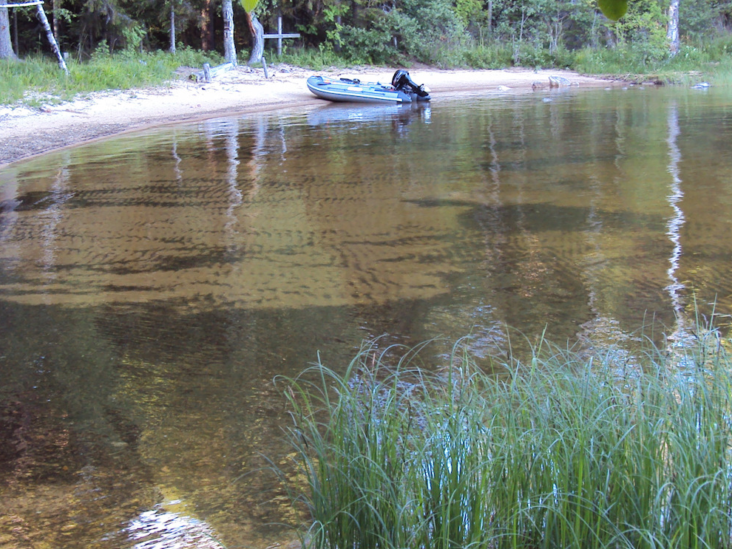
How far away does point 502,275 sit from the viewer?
1005 cm

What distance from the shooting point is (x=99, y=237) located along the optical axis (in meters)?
12.6

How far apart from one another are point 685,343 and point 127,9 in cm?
3000

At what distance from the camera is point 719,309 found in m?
8.62

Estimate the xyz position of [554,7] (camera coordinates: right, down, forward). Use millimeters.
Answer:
(7961, -11310, 42094)

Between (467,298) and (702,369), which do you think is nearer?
(702,369)

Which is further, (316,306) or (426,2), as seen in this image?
(426,2)

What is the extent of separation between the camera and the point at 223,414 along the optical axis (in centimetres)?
679

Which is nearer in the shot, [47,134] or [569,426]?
[569,426]

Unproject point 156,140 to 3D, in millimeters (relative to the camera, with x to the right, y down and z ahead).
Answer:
(-4612, -2950, 21936)

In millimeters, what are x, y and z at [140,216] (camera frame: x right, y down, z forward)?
(-3118, -811, 13791)

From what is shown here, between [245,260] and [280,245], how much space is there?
29.5 inches

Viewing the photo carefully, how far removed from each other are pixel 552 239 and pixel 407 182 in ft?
15.7

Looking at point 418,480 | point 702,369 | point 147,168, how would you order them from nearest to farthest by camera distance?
point 418,480
point 702,369
point 147,168

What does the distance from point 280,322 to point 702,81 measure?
34.0m

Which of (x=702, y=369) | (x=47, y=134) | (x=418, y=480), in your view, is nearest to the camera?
(x=418, y=480)

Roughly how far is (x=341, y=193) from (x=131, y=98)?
13.3 metres

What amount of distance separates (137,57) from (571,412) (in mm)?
28509

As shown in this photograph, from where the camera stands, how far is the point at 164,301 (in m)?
9.62

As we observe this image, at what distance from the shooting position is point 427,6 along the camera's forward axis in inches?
1524

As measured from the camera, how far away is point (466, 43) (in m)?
41.2

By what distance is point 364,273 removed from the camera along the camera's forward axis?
10.3 m

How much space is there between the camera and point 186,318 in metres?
9.07
